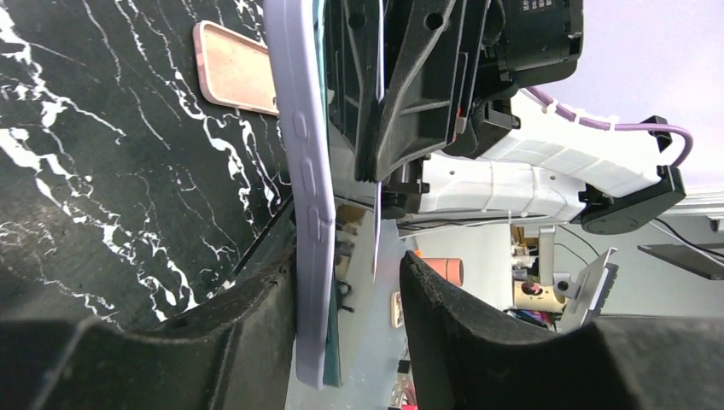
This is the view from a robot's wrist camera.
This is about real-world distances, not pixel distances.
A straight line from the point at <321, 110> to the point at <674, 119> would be 30 inches long.
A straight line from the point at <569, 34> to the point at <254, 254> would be 13 inches long.
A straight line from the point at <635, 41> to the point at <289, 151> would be 27 inches long.
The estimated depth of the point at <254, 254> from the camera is 16 inches.
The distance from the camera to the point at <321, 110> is 4 inches.
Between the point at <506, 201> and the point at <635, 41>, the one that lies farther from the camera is the point at <635, 41>.
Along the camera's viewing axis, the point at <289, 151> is 4 inches out.
